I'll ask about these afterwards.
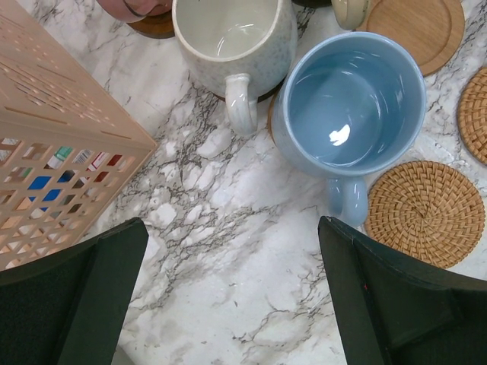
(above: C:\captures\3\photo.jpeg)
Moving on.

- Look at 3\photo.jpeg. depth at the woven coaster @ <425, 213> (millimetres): 261
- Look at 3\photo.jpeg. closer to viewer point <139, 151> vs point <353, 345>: point <353, 345>
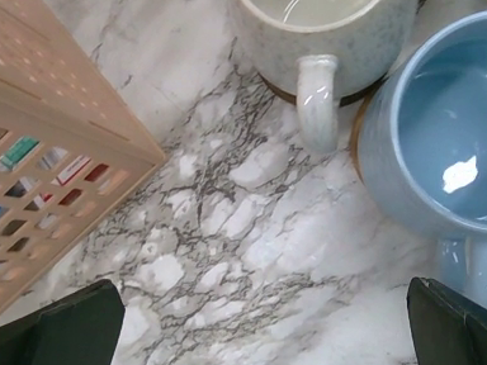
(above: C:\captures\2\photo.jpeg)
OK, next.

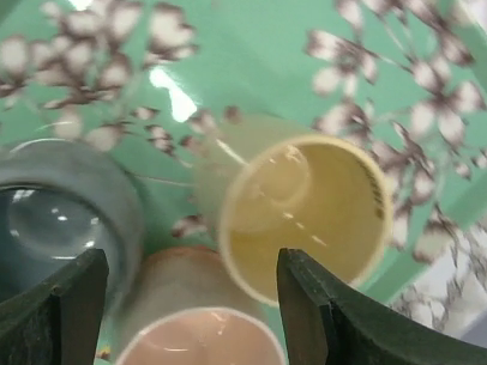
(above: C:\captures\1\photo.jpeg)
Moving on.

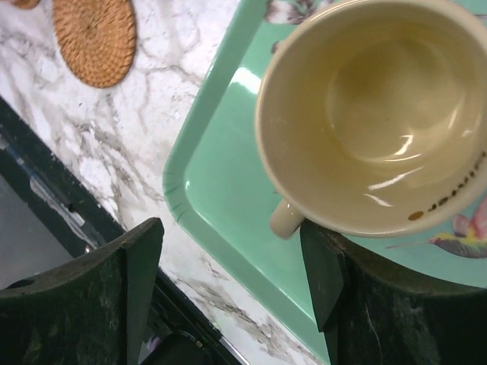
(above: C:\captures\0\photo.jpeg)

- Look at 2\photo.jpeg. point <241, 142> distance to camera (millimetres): 318
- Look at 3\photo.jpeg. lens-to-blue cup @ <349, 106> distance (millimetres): 264
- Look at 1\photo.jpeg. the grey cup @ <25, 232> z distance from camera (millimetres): 267
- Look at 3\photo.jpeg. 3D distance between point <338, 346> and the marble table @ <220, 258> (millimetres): 140
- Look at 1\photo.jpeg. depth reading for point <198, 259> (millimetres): 275
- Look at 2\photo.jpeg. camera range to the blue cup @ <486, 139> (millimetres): 268
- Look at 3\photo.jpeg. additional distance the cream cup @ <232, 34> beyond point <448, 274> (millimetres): 201
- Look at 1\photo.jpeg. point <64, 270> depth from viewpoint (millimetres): 117
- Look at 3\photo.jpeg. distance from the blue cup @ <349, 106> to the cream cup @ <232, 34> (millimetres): 127
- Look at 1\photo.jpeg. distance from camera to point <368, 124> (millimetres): 309
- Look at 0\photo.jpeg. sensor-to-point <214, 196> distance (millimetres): 270
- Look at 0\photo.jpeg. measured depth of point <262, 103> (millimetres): 114
